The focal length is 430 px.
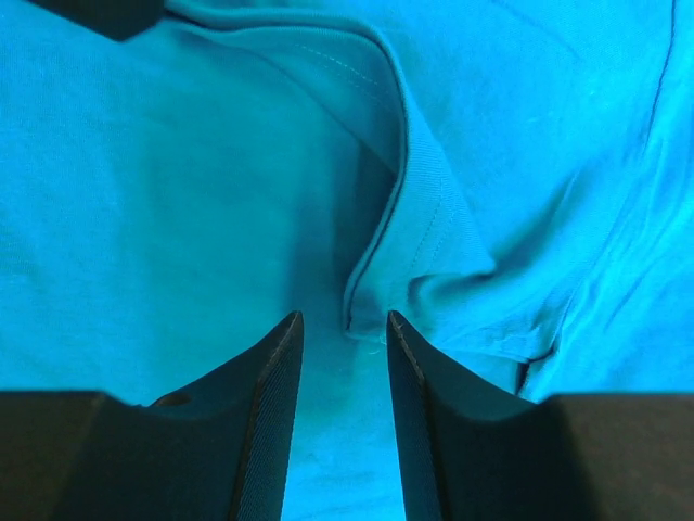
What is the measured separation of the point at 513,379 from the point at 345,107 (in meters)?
0.124

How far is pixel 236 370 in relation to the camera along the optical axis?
91mm

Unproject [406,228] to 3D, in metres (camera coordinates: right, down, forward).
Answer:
(0.020, -0.013, 0.147)

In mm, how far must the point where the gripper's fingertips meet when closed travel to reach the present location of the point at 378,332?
17

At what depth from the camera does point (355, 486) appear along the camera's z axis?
6.89 inches

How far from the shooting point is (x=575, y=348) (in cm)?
17.2

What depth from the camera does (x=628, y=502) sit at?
0.095 ft

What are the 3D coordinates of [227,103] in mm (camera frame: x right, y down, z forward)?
(-40, -54, 141)

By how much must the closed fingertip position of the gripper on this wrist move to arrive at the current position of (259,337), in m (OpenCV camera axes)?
(-0.031, 0.007, 0.009)

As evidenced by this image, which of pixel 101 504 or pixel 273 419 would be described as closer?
pixel 101 504

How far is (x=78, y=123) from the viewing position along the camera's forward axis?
0.137 meters

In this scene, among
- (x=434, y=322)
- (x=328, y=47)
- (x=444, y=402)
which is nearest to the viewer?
(x=444, y=402)

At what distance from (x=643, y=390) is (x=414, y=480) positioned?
0.147 meters

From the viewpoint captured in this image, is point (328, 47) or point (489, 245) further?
point (489, 245)

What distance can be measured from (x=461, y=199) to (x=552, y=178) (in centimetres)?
3.6

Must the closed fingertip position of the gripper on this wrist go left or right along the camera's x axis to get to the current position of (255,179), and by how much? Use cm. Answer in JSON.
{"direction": "left", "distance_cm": 3.0}

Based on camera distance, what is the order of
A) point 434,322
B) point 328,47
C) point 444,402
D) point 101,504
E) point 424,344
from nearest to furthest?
point 101,504 < point 444,402 < point 424,344 < point 328,47 < point 434,322

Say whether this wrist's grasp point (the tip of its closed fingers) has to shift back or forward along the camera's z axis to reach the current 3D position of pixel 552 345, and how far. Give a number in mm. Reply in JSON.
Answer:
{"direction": "forward", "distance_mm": 21}

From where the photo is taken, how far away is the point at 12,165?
137 millimetres

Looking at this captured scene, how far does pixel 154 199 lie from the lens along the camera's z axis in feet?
0.474

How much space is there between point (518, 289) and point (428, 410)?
0.100 meters

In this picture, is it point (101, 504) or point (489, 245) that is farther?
point (489, 245)

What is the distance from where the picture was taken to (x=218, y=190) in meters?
0.146

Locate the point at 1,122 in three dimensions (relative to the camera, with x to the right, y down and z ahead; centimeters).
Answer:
(-11.0, -4.6, 13.5)

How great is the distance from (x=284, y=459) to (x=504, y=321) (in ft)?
0.329

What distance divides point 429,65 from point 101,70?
0.107 metres

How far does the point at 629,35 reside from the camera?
14.8cm
